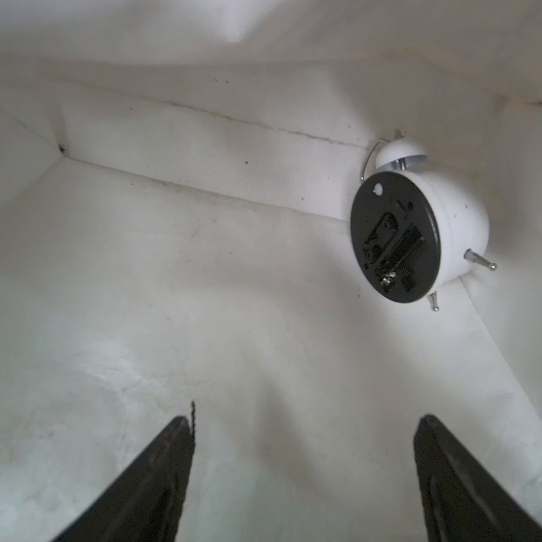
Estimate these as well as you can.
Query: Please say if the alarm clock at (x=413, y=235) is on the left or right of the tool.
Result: right
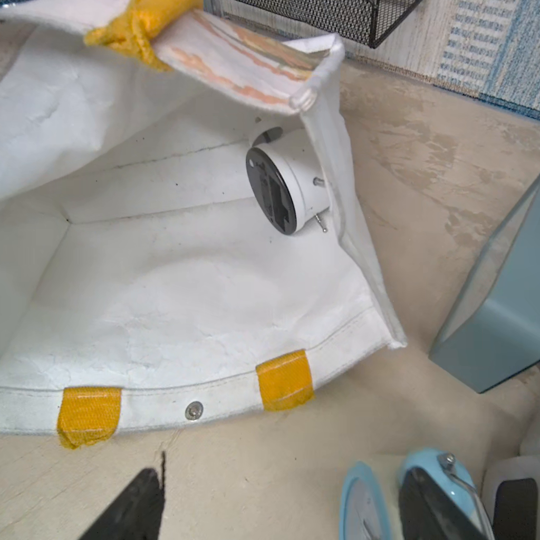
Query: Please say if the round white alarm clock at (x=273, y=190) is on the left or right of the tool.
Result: left
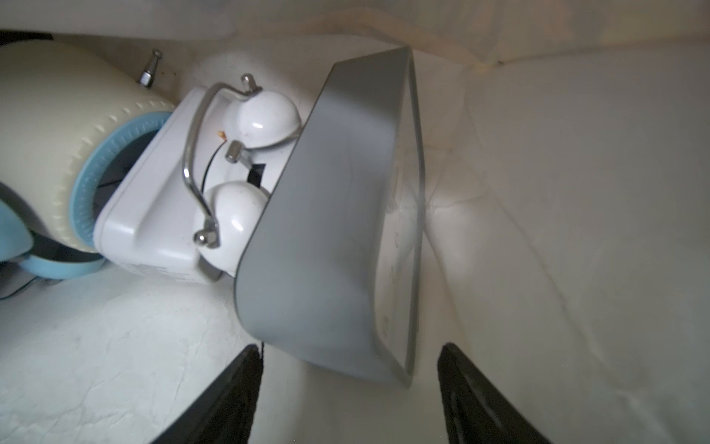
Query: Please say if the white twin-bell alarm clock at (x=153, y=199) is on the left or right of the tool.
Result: left
